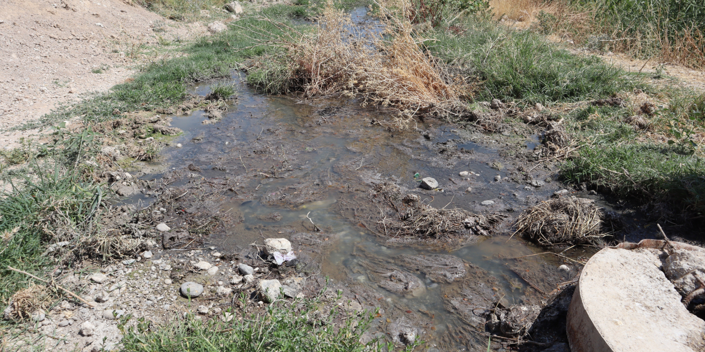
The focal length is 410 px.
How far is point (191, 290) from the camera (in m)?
2.885
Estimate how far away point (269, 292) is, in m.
2.834
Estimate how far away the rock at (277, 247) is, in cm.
327.9
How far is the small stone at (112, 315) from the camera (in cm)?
265.4
